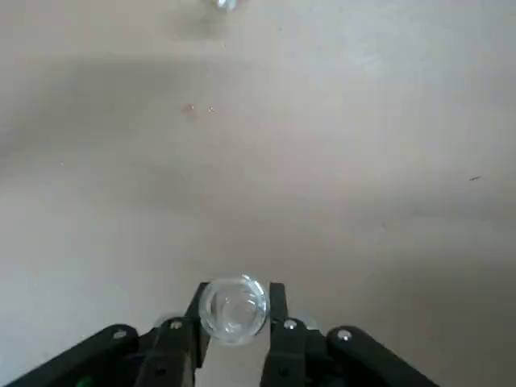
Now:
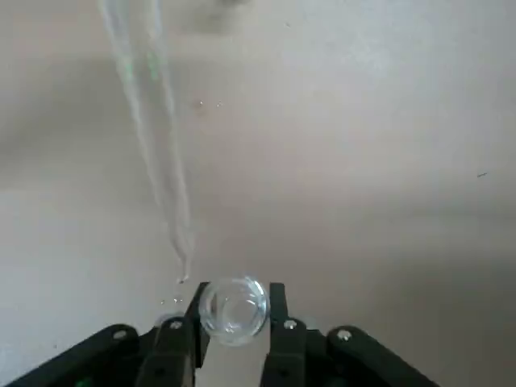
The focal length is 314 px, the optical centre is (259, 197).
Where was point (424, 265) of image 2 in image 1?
[420, 268]
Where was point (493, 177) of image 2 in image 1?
[487, 178]
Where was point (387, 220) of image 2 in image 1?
[382, 223]
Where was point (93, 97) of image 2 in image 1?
[85, 102]
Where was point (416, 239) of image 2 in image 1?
[411, 242]
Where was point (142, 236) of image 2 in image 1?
[136, 242]
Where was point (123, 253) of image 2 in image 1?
[117, 259]
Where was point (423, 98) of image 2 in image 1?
[417, 100]
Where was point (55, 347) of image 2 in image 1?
[48, 355]
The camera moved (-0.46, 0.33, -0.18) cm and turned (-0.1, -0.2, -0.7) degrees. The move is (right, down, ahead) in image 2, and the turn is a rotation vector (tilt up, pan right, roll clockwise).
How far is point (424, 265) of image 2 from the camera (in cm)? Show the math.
In image 1: (420, 268)
Lens distortion: small
With the camera's turn undone = (420, 268) rotated by (0.1, 0.2, 0.7) degrees = (420, 270)
Disparity in y = 270 − 265 = 5 px, too small to triangulate
Depth ≈ 29.6 cm
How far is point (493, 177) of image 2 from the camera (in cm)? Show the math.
In image 1: (487, 178)
Lens distortion: small
With the camera's turn undone = (487, 178) rotated by (0.1, 0.2, 0.7) degrees = (489, 180)
Disparity in x = 489 − 493 = -4 px, too small to triangulate
Depth ≈ 30.9 cm
